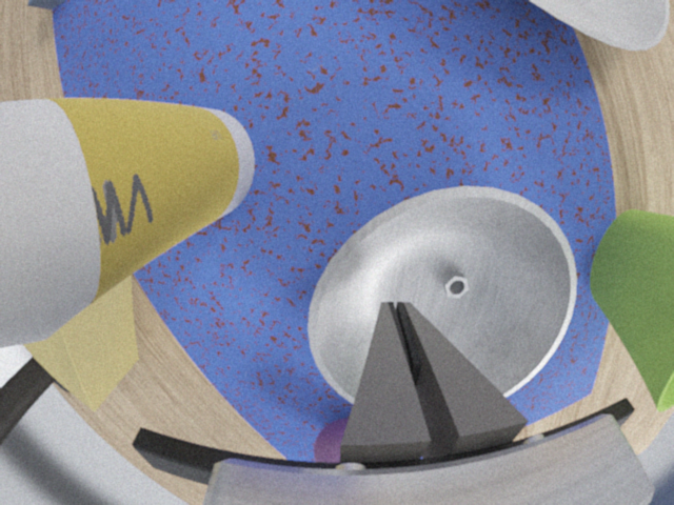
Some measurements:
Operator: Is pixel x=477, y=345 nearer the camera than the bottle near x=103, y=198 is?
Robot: No.
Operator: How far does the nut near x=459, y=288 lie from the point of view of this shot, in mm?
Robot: Somewhere near 113 mm.
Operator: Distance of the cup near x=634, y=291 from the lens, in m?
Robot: The depth is 0.071 m.
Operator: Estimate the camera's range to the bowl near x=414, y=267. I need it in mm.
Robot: The depth is 113 mm.
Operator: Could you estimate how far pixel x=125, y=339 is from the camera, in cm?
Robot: Roughly 14.3 cm.
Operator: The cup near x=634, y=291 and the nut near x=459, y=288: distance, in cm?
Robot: 8.5 cm or so.
